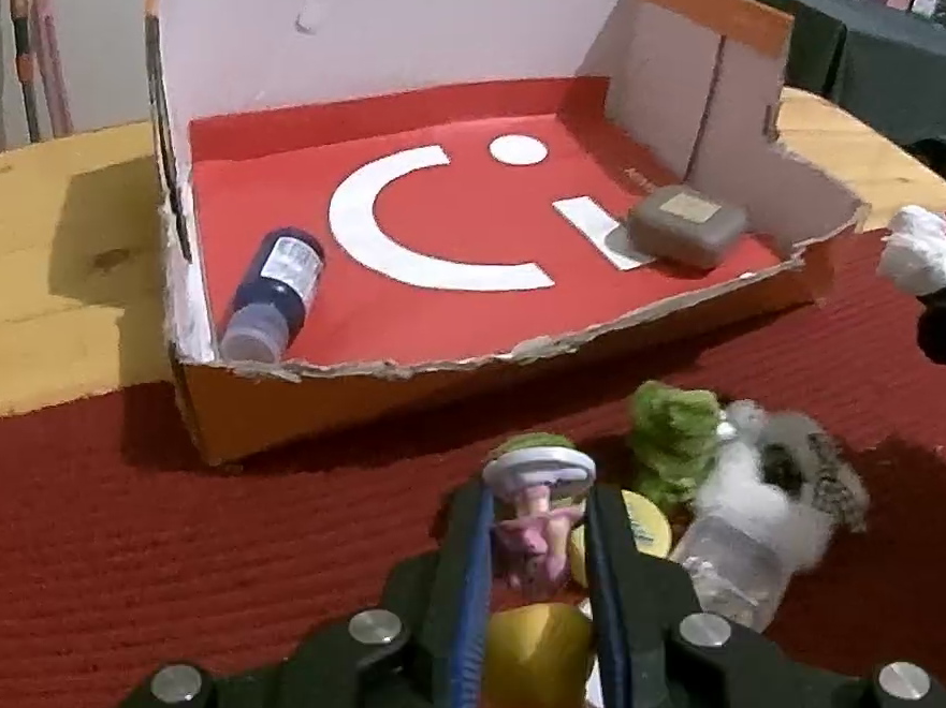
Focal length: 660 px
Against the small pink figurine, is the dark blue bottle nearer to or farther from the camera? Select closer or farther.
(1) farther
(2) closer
1

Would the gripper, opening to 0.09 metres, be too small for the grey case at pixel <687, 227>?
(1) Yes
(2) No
2

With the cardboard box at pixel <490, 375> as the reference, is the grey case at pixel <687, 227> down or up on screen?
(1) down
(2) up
2

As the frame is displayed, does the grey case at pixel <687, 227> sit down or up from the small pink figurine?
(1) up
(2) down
1

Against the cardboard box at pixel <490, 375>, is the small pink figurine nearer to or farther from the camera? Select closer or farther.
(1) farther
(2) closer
2

